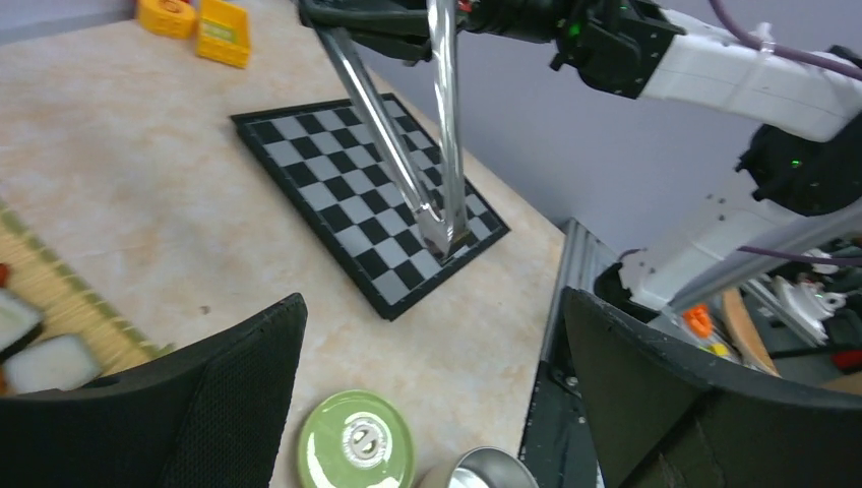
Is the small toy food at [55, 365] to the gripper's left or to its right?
Left
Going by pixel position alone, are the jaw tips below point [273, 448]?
No
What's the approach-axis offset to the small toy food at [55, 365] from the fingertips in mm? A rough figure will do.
About 46 millimeters
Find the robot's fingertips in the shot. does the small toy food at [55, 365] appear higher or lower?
Lower
